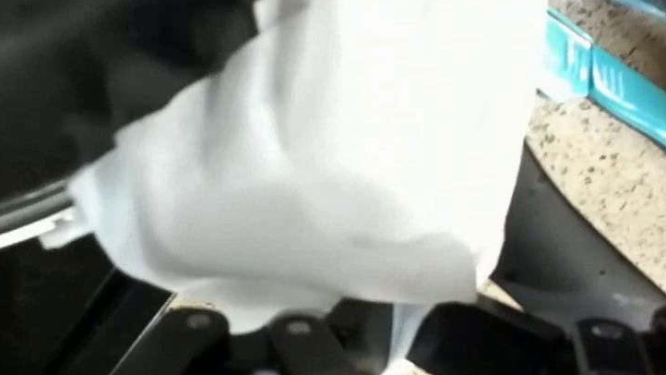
Calculate the distance from the spot at pixel [558, 16] to the spot at pixel [65, 273]. (in mm) About 212 millimetres, straight-line.
Would you say the spot at pixel [65, 273] lies more than 500 millimetres from where the camera is? Return a boolean. false
How far from the camera would you say the spot at pixel [636, 145] is, in mm? Somewhere near 323 millimetres.
